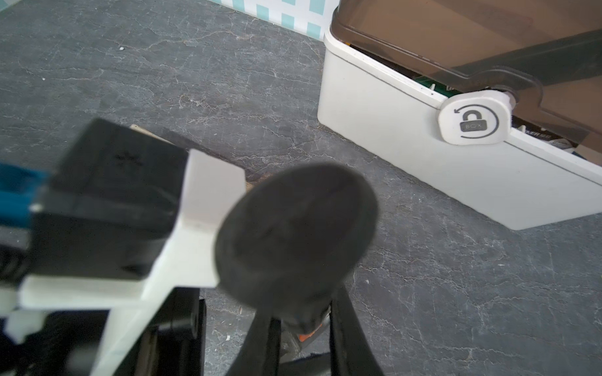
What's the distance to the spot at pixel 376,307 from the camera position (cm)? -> Around 25.5 cm
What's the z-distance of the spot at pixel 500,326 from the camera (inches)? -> Around 10.2 in
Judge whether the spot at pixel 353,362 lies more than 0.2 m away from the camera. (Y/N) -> N
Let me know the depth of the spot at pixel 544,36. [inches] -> Around 5.9 in
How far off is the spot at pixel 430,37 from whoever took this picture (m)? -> Around 0.181 m
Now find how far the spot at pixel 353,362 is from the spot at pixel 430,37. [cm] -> Around 22.1 cm
